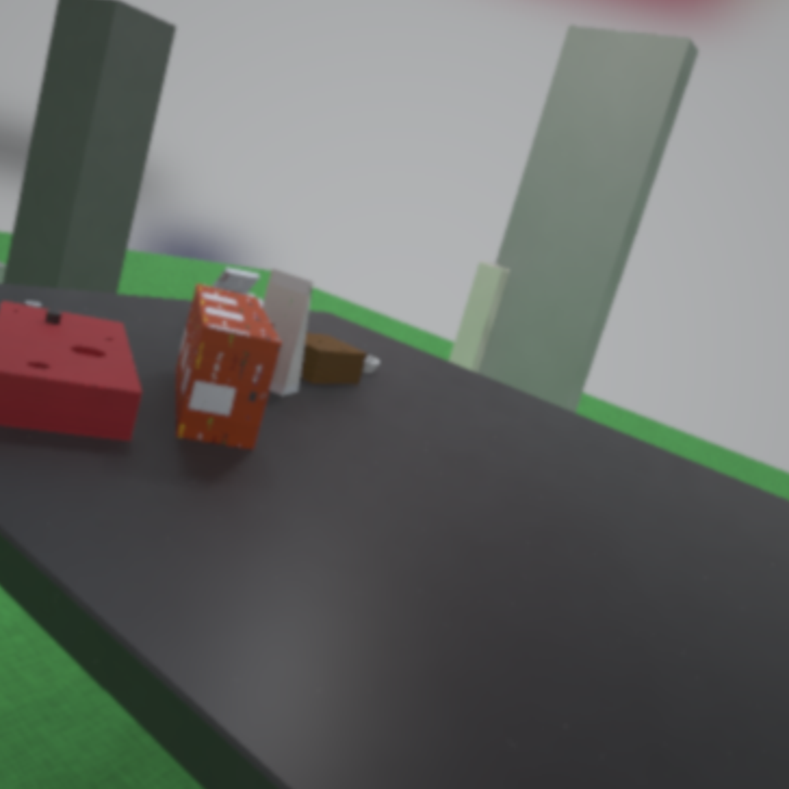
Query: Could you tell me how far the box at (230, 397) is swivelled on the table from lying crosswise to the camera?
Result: 74°
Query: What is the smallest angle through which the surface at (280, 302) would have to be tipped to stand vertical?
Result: 0°
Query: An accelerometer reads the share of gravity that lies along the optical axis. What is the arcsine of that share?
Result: 13°
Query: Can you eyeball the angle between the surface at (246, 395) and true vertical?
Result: 0°
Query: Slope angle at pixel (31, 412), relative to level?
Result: 90°
